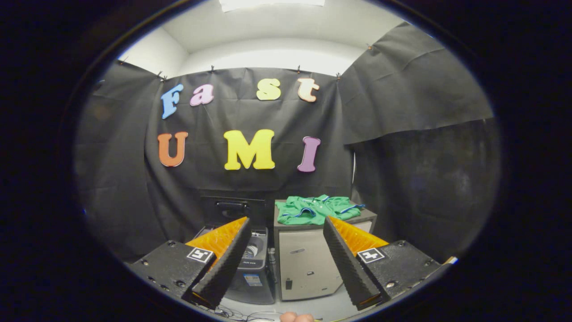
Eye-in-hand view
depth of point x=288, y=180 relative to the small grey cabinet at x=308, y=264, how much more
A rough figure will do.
25 inches
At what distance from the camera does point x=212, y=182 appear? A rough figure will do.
37 inches
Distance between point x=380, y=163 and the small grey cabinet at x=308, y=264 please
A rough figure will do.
30 inches
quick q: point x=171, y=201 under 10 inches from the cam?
nope
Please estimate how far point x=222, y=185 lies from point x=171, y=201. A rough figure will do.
21 inches
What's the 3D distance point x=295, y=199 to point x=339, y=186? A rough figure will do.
22 inches
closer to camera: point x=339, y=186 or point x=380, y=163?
point x=380, y=163
